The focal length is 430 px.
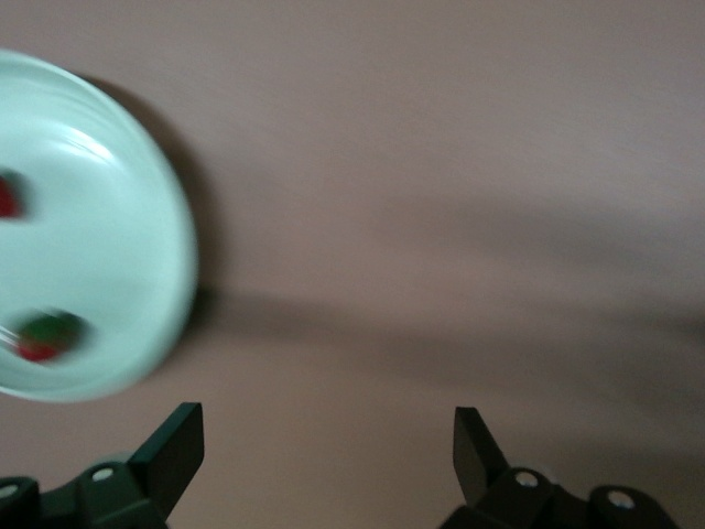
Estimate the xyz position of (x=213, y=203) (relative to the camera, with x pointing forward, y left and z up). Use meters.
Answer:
(0.257, 0.086, 0.040)

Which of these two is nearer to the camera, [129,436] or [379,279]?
[379,279]

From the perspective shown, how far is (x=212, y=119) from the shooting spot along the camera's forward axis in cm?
24.6

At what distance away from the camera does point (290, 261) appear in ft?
0.86

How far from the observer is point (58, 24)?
0.24 meters

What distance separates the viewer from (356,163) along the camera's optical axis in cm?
24.8

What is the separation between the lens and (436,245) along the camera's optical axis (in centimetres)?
25.7

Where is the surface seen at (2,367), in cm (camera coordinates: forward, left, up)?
(27.2, 22.7, -6.3)

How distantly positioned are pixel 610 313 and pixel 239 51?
0.881 ft

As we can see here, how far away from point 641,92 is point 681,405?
196 millimetres

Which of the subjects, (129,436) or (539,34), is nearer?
(539,34)

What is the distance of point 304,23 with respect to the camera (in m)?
0.23

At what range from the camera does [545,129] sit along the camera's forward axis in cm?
23.9

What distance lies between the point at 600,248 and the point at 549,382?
0.298 feet

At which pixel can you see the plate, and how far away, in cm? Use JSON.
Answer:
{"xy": [110, 219], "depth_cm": 25.6}

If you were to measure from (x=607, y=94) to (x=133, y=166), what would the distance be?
10.65 inches

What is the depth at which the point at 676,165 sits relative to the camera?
240 millimetres

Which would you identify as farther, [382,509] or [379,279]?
[382,509]
